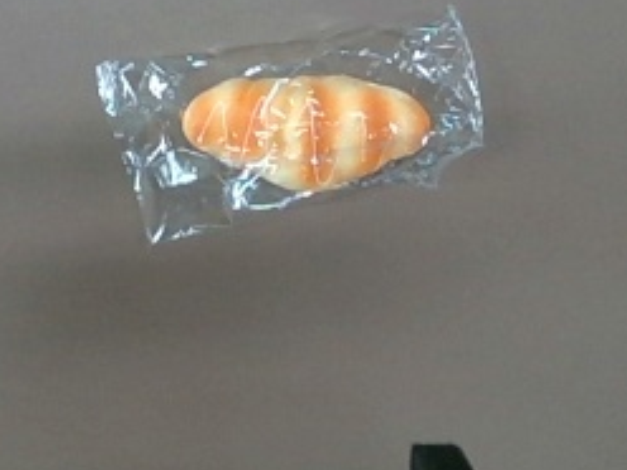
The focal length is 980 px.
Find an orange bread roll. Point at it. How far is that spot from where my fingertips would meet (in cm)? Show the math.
Where the fingertips would meet: at (113, 408), depth ≈ 16.3 cm
Orange bread roll: at (317, 132), depth ≈ 53.5 cm
Forward = object depth - fingertip depth = 53.5 - 16.3 = 37.2 cm
Right of the fingertips ≈ 8.3 cm
Down from the fingertips ≈ -3.1 cm
Distance = sqrt(forward^2 + right^2 + down^2) = sqrt(37.2^2 + 8.3^2 + (-3.1)^2) = 38.2 cm
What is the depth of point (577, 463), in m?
0.591
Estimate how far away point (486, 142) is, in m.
0.554
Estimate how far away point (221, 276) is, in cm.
56.7
